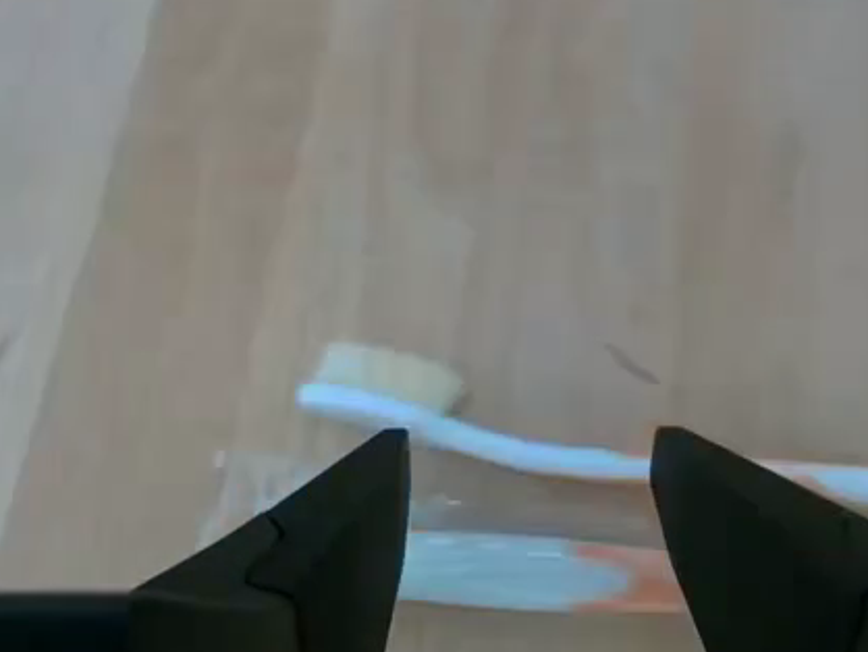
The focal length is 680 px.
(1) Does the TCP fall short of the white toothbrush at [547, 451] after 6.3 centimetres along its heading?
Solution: No.
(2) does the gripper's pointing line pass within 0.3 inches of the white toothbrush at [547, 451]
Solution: No.
